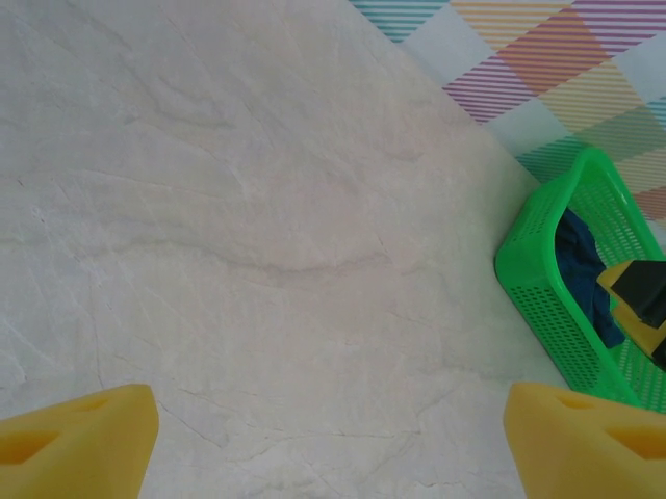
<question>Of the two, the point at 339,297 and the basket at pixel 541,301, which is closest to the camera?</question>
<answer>point at 339,297</answer>
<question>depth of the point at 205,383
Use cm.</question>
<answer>30.8</answer>
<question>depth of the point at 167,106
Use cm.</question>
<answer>33.0</answer>
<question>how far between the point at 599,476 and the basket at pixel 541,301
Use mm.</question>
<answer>486</answer>
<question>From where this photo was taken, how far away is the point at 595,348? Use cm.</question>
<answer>48.2</answer>
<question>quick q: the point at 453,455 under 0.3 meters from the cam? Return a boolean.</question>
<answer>false</answer>
